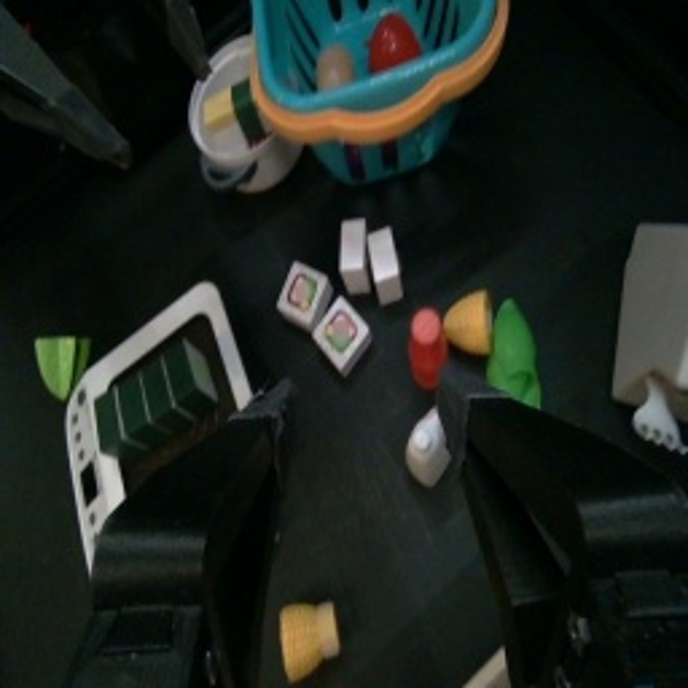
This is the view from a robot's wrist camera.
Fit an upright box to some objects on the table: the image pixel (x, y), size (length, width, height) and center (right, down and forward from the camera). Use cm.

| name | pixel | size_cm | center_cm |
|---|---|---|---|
| white toy block | [385, 270] | [3.9, 2.3, 3.7] | [3.7, -4.8, 38.3] |
| white toy block | [353, 256] | [6.6, 2.4, 3.6] | [1.1, -6.8, 39.8] |
| green toy slice | [63, 361] | [5.4, 4.7, 2.0] | [-29.5, 2.3, 43.8] |

